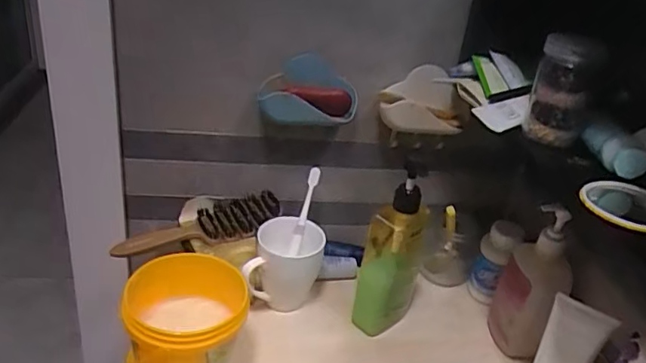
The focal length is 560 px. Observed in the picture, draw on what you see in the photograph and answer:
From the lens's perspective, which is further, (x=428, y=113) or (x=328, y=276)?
(x=328, y=276)

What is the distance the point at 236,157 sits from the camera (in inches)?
28.97

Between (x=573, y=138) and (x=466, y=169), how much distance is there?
0.253m

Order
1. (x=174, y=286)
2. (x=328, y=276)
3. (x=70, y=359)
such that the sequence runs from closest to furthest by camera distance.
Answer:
(x=174, y=286) → (x=328, y=276) → (x=70, y=359)

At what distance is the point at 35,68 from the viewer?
2236 millimetres

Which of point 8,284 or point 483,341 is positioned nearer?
point 483,341

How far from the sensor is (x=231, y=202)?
731mm

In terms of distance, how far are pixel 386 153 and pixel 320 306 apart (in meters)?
0.221

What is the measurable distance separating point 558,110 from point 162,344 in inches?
16.71

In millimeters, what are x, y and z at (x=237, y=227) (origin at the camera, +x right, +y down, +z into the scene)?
(-109, 58, 704)

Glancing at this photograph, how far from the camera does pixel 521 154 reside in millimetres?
756

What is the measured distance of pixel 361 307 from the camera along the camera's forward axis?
0.694 m

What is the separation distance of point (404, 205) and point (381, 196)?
0.139m

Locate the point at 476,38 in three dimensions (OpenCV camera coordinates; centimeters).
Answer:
(18.5, -17.3, 66.9)

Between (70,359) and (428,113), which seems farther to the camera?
(70,359)

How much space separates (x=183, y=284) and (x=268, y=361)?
13.0cm

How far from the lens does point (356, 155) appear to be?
0.749 meters

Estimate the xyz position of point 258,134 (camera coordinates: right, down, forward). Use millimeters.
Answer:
(-82, -60, 705)

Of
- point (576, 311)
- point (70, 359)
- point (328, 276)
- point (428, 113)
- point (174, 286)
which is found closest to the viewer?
point (576, 311)

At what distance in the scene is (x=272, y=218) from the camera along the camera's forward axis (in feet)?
2.293

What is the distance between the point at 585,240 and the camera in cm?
58.8

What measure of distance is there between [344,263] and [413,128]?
0.701 ft

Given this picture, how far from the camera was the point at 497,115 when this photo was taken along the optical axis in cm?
56.5
